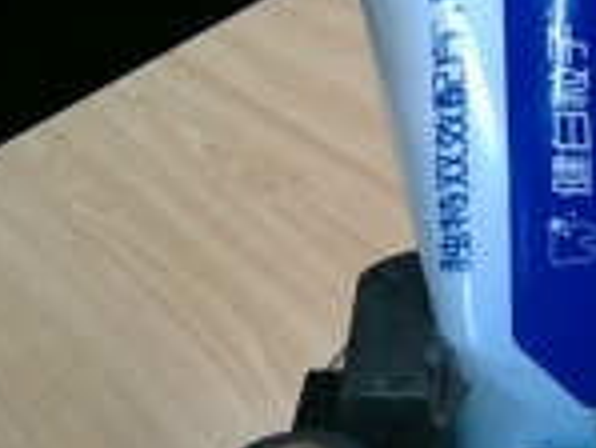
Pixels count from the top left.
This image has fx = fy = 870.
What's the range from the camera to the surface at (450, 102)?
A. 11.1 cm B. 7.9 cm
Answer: B.
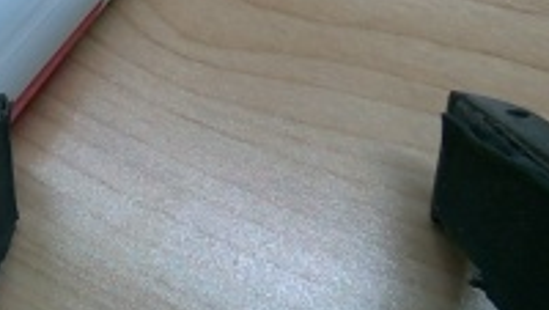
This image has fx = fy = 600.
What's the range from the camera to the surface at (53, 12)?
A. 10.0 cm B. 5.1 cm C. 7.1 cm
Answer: A.
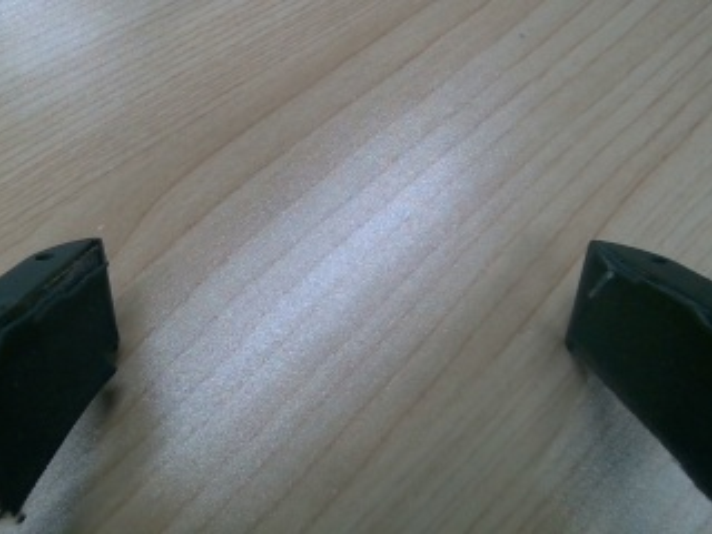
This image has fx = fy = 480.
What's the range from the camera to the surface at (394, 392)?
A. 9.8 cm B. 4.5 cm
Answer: A.
